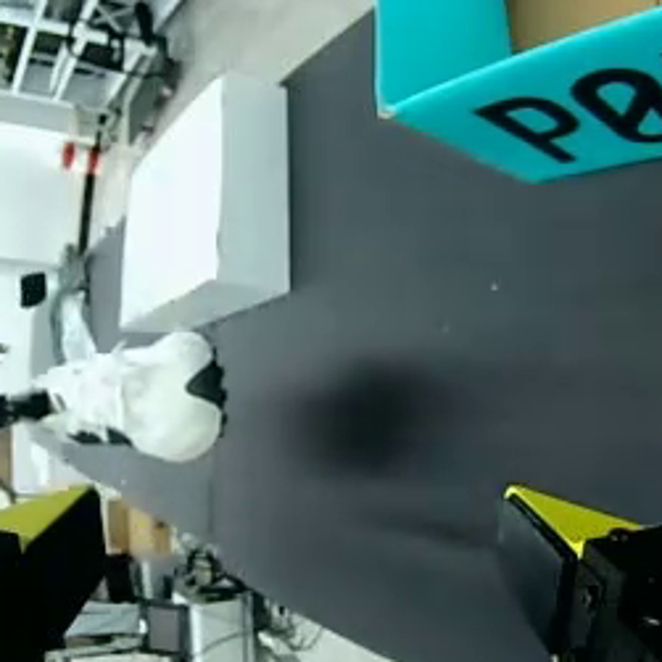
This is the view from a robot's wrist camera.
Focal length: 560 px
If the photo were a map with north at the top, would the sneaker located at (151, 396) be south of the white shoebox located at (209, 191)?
Yes
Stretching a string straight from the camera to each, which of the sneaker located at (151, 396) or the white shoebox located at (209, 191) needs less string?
The sneaker
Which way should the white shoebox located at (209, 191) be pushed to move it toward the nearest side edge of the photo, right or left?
Left
